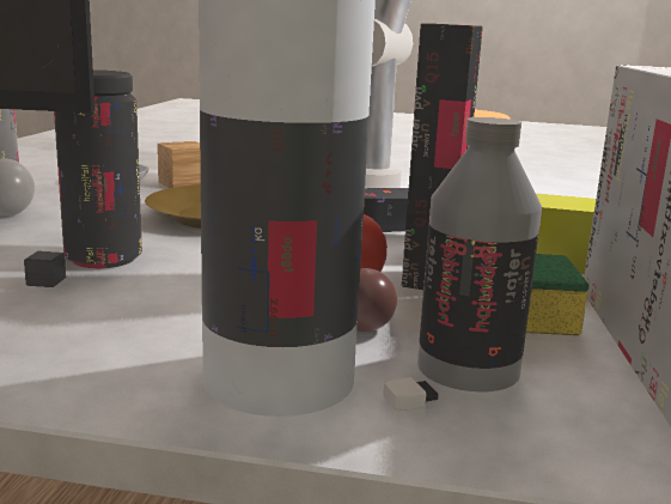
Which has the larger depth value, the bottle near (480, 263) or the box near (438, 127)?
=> The box
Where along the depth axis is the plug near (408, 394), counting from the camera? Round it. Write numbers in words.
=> Forty-one centimetres
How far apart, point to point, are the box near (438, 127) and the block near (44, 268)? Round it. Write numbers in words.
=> Thirty-one centimetres
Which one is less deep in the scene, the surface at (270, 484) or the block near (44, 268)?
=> The surface at (270, 484)
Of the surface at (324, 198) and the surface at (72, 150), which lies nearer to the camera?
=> The surface at (324, 198)
